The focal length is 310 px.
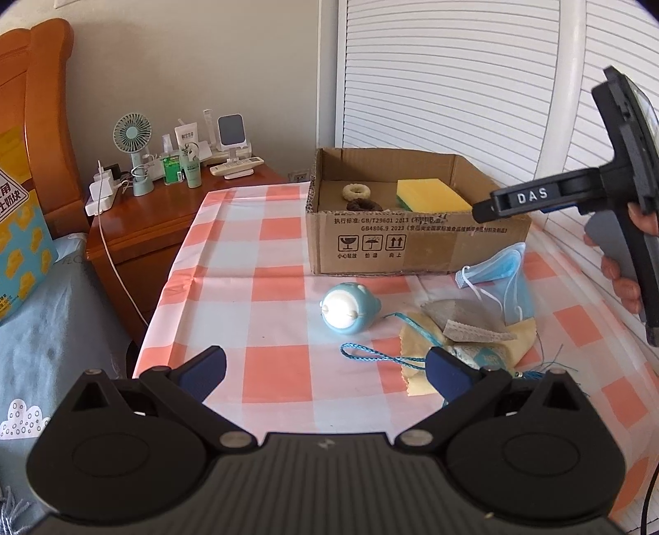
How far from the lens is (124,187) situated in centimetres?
68.6

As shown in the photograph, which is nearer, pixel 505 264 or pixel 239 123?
pixel 505 264

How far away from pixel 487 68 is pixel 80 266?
93.1 cm

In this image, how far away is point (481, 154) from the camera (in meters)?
0.572

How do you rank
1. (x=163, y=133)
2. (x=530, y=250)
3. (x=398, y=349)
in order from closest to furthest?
(x=398, y=349) < (x=530, y=250) < (x=163, y=133)

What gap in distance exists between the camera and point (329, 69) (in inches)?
34.68

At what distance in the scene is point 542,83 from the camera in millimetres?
373

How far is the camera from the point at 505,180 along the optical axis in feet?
1.773

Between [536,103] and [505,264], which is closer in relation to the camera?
[505,264]

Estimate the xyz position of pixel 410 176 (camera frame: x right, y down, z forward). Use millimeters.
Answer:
(148, -177, 509)

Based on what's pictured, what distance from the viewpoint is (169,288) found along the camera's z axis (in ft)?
1.044

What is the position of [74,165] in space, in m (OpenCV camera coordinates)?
(-0.634, -0.279, 0.537)

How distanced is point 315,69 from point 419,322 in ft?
3.187

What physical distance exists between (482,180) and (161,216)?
599 mm

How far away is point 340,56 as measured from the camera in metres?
0.837

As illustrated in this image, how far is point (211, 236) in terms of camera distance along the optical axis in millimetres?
391

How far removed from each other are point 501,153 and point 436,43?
311mm

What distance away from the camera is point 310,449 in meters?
0.056

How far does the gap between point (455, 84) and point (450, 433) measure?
726mm

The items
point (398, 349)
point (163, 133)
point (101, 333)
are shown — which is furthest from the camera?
point (163, 133)

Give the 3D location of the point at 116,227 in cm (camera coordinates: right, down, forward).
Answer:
(-44.5, -10.4, 53.5)

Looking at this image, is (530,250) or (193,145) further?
(193,145)

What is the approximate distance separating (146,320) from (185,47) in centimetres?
77.1
